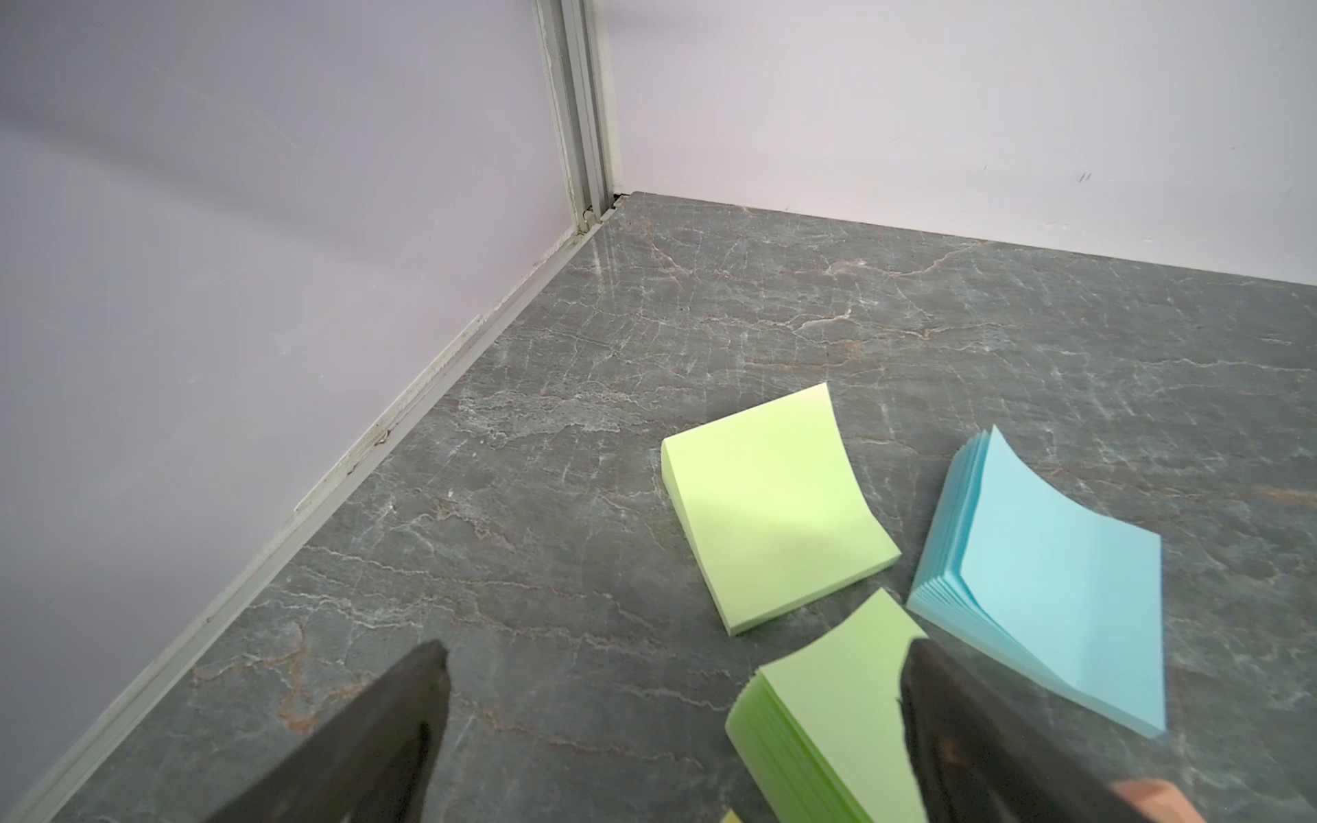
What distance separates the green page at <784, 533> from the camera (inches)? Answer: 7.6 in
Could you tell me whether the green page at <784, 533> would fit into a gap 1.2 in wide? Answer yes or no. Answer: no
